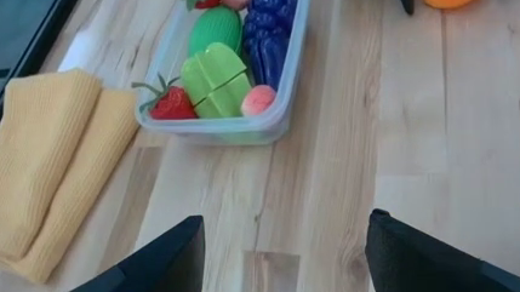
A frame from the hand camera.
What lateral correction lines the TCP up with the strawberry seen at (171, 106)?
Relative to the jaws, the side-to-side position of the strawberry seen at (171, 106) is 6.5 cm left.
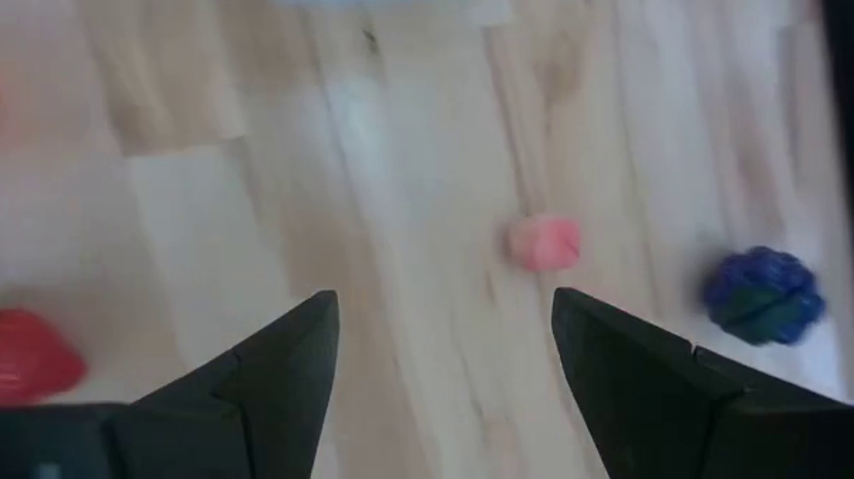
What lateral correction lines the TCP up with the strawberry seen at (20, 365)?
Relative to the jaws, the side-to-side position of the strawberry seen at (20, 365) is 12.2 cm left.
